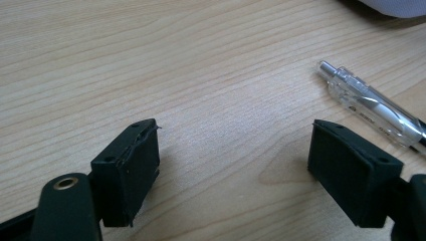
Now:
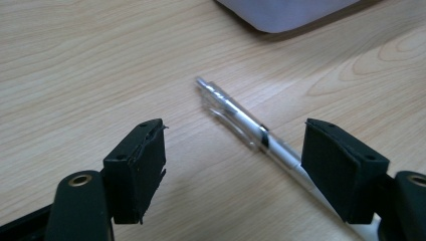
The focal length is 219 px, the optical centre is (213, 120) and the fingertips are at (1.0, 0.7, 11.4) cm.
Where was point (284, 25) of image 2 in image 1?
[419, 10]
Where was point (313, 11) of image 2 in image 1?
out of view
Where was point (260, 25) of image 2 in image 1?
[386, 9]
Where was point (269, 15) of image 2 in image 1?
out of view
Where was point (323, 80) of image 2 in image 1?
out of view
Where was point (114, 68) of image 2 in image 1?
[219, 48]
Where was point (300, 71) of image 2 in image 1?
out of view
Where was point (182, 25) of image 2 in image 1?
[284, 6]
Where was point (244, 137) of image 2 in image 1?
[389, 133]
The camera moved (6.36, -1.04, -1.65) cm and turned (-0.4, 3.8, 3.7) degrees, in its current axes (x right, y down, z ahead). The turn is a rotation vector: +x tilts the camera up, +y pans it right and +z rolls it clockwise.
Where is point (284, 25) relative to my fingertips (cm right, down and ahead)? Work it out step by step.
Same point in image 1: (419, 10)
Lens distortion: small
With the camera's turn undone = (419, 10) rotated by (0.4, -3.8, -3.7) degrees = (387, 2)
Parallax in x = 387 - 284 = 103 px
Pixels from centre = 387 - 213 = 174 px
Depth = (focal length · move right - pixels from centre · move ahead) / parallax = (219 · 6.36 - 174 · (-1.65)) / 103 = (1392.84 - (-287.1)) / 103 = 1679.94 / 103 = 16.3 cm
Right of the camera = (x - centre x) · depth / focal length = (284 - 213) · 16.3 / 219 = 5.3 cm
Down from the camera = (y - centre y) · depth / focal length = (25 - 120) · 16.3 / 219 = -7.1 cm
Offset = (right, down, depth) - fingertips = (5.3, -7.1, 16.3) - (1.0, 0.7, 11.4) = (4.3, -7.8, 4.9) cm
Is that point where the fingertips would close? no
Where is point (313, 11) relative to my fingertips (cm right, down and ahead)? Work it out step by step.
Same point in image 1: out of view, so can't triangulate
Estimated depth ≈ 15.4 cm
Right of the camera ≈ 7.2 cm
Down from the camera ≈ -7.8 cm
Offset = (right, down, depth) - fingertips = (7.2, -7.8, 15.4) - (1.0, 0.7, 11.4) = (6.2, -8.5, 4.0) cm
Is that point where the fingertips would close? no
